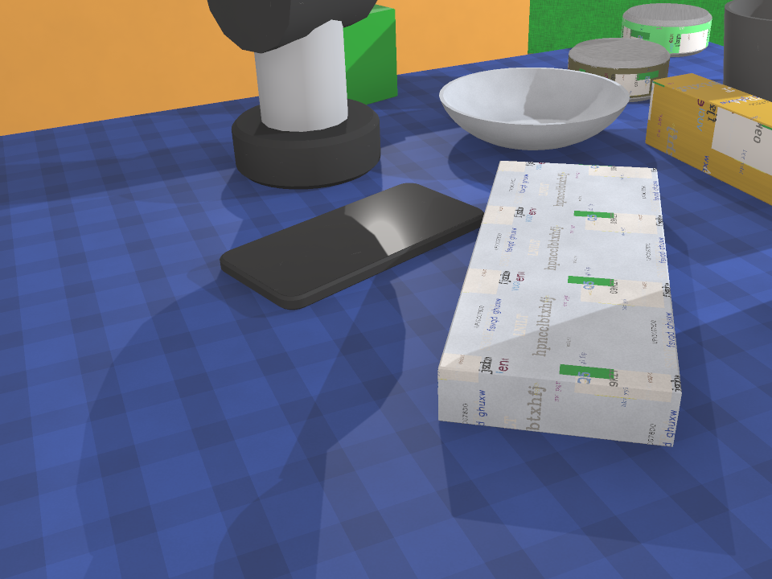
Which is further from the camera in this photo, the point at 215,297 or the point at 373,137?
the point at 373,137

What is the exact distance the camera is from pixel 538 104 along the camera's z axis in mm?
709

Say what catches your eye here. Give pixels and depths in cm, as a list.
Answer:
- box (566, 309): 39.6 cm
- phone (349, 244): 50.4 cm

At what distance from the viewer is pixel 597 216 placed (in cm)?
47.8

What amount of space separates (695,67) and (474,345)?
0.561m

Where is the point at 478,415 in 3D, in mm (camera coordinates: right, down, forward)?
(39, 53, 367)

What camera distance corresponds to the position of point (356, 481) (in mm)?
343

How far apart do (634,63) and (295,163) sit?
313 mm

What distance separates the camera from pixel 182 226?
553mm

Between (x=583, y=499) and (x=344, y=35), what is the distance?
489 millimetres

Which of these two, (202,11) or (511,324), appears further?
(202,11)

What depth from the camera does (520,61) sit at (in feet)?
2.803

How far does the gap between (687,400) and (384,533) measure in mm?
151

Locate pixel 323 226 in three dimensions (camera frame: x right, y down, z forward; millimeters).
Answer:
(-38, -38, 527)

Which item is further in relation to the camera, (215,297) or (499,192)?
(499,192)

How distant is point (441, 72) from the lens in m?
0.830

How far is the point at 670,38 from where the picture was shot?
2.742ft

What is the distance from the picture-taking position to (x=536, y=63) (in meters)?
0.845
